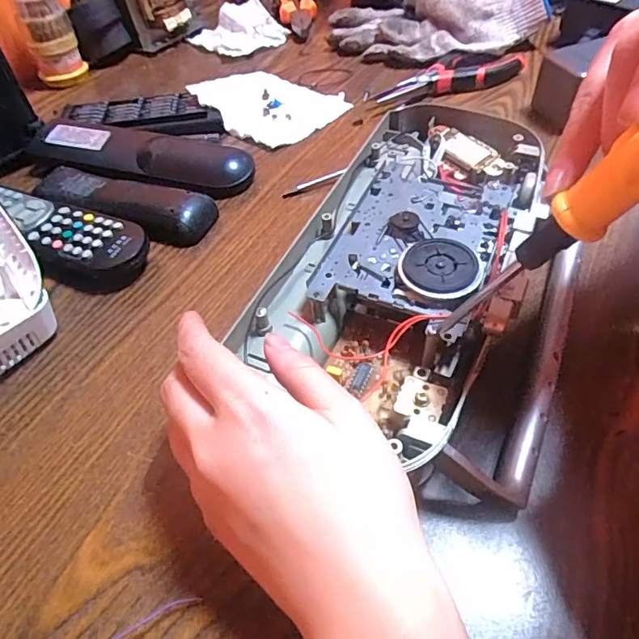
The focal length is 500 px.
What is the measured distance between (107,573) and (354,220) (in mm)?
218

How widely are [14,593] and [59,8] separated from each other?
0.538 meters

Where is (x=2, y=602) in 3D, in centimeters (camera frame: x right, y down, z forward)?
(-14.0, 12.5, 22.2)

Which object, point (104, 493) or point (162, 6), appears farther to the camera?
point (162, 6)

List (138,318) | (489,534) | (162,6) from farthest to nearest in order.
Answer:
1. (162,6)
2. (138,318)
3. (489,534)

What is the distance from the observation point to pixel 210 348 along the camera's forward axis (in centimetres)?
19.0

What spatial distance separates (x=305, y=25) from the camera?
0.586m

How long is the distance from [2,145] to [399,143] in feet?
1.070

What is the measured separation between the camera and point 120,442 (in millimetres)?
269

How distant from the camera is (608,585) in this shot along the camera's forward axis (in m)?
0.211

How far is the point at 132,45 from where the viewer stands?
1.874 ft

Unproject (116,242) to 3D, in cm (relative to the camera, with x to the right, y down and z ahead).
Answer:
(-13.6, -5.2, 33.8)

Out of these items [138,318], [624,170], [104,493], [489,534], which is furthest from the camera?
[138,318]

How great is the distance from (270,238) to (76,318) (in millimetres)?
143

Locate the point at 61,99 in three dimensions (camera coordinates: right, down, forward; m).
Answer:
(-0.266, -0.227, 0.519)

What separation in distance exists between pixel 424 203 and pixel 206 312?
0.504ft

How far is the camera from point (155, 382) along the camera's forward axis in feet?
0.966

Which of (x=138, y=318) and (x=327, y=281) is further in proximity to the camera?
(x=138, y=318)

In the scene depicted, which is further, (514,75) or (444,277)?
(514,75)

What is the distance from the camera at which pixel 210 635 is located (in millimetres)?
209

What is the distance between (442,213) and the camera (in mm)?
294

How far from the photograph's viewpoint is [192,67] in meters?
0.585

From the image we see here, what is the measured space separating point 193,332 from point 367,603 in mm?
114
